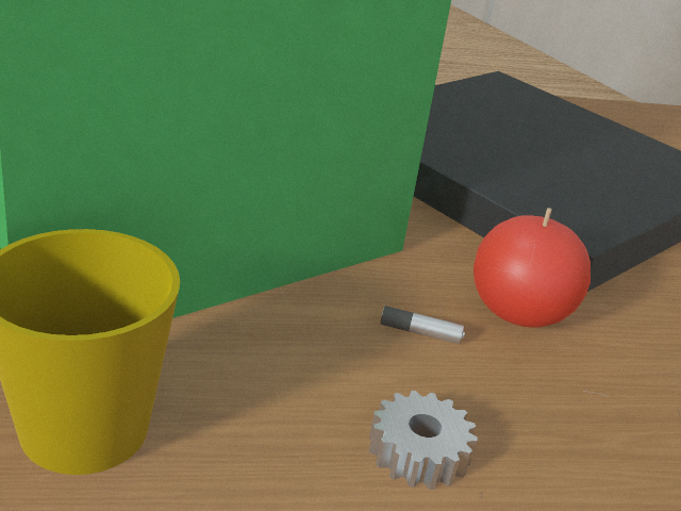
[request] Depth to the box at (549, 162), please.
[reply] 61.8 cm
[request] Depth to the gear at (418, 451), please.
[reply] 37.3 cm
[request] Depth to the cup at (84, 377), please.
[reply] 32.1 cm
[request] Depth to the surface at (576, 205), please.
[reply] 56.4 cm
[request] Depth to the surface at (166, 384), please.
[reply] 41.1 cm
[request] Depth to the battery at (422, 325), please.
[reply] 46.5 cm
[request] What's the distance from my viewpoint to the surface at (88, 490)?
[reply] 35.2 cm
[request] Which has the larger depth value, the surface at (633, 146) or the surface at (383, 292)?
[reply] The surface at (633, 146)
